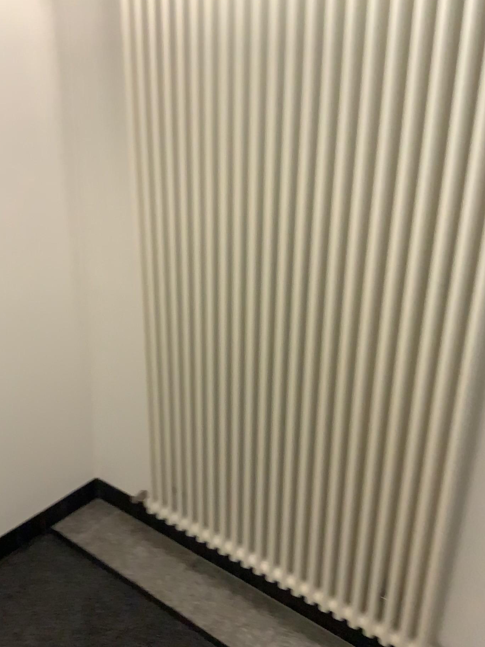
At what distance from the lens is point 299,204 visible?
1327mm

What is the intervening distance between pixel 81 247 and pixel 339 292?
1.04m

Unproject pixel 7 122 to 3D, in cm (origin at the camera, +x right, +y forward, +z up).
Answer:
(-70, 169, 60)

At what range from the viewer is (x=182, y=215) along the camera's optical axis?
61.3 inches

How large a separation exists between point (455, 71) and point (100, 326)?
143 cm

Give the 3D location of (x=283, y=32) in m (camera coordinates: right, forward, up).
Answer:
(0.09, 1.23, 0.63)

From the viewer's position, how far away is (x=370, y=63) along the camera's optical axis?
1127 mm

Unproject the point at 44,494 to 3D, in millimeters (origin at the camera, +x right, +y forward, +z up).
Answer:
(-741, 2116, -639)

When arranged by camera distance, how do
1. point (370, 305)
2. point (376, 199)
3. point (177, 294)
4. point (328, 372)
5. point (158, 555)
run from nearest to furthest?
point (376, 199)
point (370, 305)
point (328, 372)
point (177, 294)
point (158, 555)

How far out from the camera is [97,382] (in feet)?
7.04

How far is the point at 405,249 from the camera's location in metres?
1.21

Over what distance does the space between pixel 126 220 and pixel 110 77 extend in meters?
0.42

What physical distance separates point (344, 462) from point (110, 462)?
1.11m

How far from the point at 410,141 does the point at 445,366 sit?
0.48 meters

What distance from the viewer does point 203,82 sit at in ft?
4.56

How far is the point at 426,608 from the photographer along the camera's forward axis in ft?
4.76

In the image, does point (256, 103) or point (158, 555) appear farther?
point (158, 555)

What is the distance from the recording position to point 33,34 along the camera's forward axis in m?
1.70

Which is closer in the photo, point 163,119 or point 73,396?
point 163,119

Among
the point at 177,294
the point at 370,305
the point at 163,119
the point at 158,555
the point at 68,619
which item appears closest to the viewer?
the point at 370,305

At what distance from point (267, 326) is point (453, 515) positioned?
66 centimetres

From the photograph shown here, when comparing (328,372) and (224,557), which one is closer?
(328,372)

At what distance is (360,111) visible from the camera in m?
1.17
